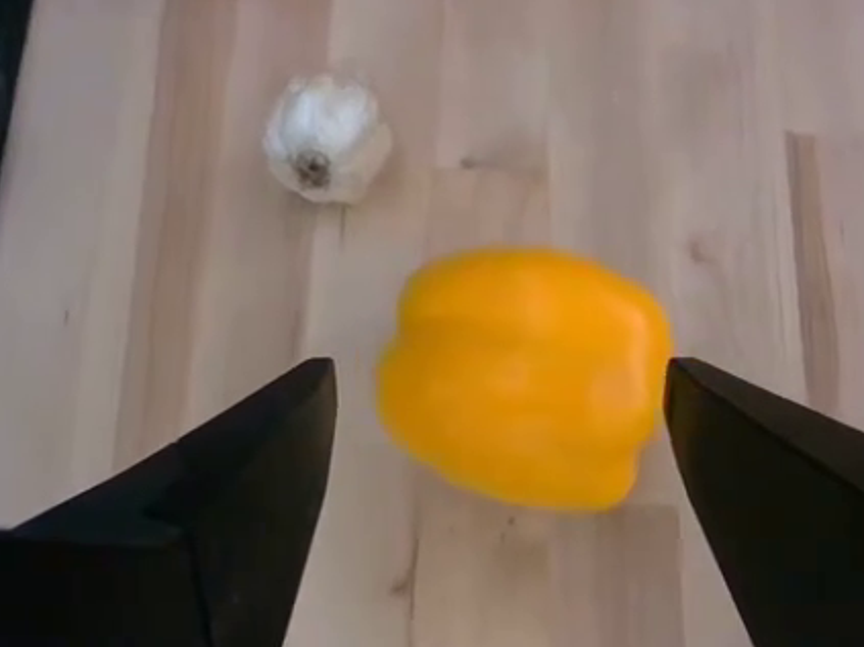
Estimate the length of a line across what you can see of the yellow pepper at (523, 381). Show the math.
Real size ≈ 7.0 cm
Endpoints: (486, 496), (565, 254)
Size in the image = √((565 - 486)² + (496 - 254)²) = 255 px
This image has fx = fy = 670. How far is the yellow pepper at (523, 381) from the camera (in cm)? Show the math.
Depth = focal length × real size / size in the image = 670 × 7.0 / 255 = 18.4 cm
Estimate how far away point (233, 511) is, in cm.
6.8
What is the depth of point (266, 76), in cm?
27.6
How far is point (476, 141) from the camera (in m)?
0.259
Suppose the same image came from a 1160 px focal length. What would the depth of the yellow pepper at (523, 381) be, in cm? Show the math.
Depth = focal length × real size / size in the image = 1160 × 7.0 / 255 = 31.8 cm
